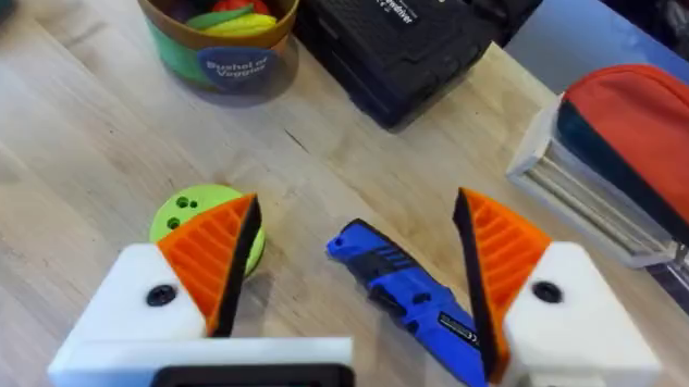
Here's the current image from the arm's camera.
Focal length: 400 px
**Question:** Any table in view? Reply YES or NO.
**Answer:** YES

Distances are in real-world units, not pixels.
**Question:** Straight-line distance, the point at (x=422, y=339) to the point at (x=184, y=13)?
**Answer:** As the crow flies, the point at (x=422, y=339) to the point at (x=184, y=13) is 0.363 m.

